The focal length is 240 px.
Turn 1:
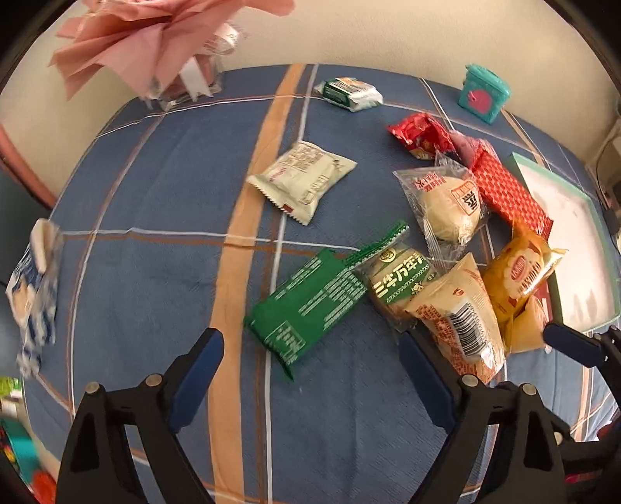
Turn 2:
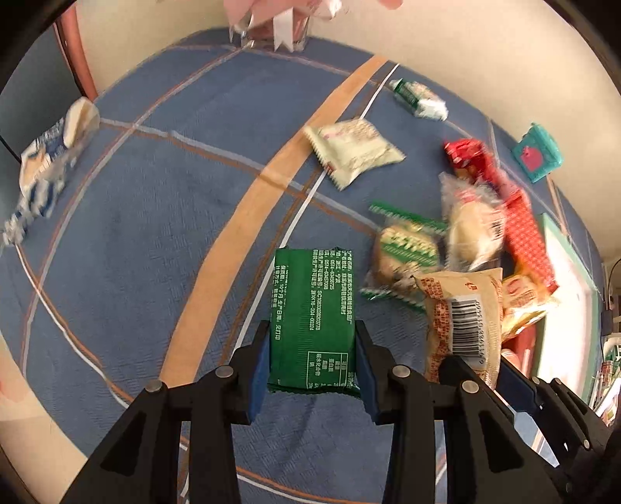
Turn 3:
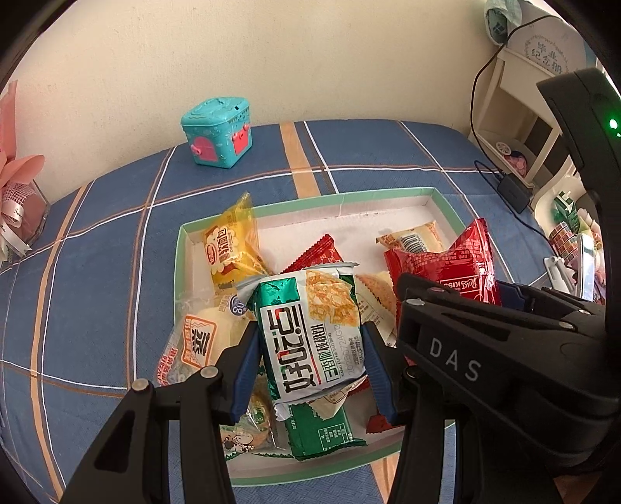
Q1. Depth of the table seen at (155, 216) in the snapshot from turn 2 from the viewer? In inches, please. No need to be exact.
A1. 5 inches.

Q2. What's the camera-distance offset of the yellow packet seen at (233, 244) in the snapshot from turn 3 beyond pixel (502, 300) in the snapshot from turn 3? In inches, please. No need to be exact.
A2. 2 inches.

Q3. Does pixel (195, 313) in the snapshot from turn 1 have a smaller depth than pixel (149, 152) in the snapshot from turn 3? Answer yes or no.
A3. Yes.

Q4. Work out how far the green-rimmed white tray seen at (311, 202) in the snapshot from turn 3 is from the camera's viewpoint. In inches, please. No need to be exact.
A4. 9 inches.

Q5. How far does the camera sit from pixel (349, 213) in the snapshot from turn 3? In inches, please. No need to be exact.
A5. 10 inches.

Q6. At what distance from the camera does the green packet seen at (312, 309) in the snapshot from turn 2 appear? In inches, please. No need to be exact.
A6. 4 inches.

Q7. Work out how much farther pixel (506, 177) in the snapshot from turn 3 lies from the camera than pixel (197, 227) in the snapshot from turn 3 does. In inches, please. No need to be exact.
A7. 3 inches.

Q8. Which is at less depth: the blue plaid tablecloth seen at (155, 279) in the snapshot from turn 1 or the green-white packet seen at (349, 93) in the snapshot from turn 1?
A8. The blue plaid tablecloth.

